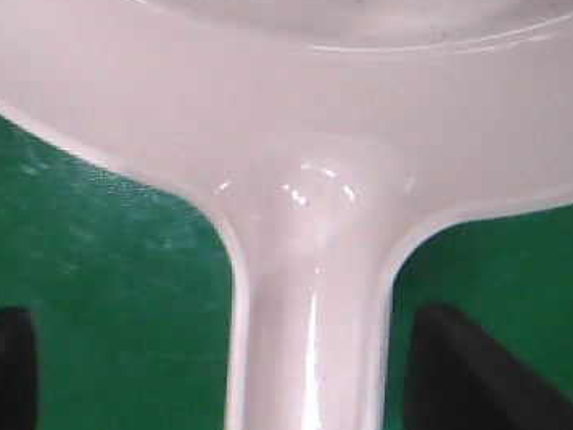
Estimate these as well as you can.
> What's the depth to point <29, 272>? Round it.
Approximately 24 cm.
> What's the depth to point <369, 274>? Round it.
Approximately 14 cm.
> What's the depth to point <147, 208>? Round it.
Approximately 23 cm.
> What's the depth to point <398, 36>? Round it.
Approximately 19 cm.
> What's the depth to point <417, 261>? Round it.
Approximately 22 cm.
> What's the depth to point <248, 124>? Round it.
Approximately 16 cm.
